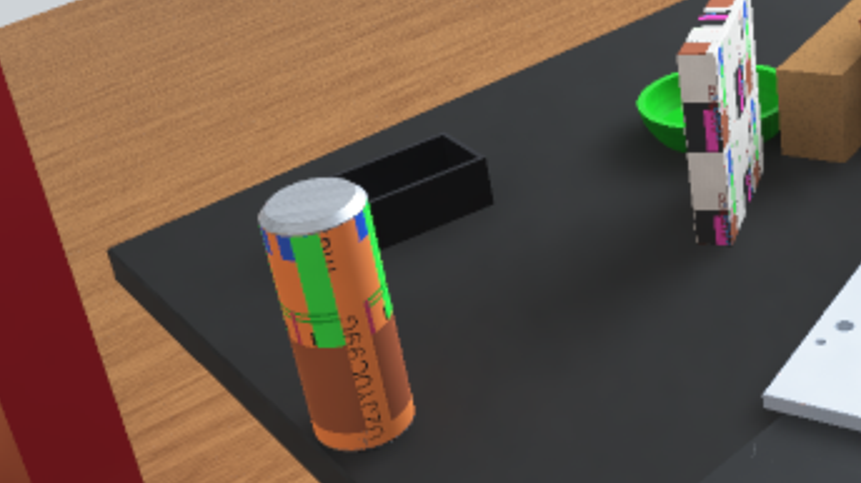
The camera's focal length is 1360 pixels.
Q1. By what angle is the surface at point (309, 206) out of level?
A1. around 0°

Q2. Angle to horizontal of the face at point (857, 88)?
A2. around 90°

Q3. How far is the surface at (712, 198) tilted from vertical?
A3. around 0°

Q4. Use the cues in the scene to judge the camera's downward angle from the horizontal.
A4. around 28°

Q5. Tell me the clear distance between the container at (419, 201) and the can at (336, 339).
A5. around 0.154 meters

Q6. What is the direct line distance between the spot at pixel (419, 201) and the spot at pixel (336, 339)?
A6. around 0.234 meters

